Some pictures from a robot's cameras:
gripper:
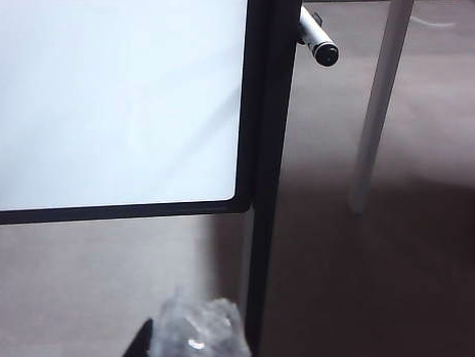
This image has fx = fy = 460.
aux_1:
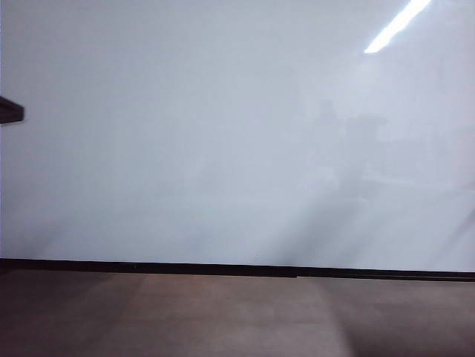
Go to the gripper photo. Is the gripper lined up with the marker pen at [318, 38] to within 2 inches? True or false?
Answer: false
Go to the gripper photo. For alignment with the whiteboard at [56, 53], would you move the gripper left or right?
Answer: My answer: left.
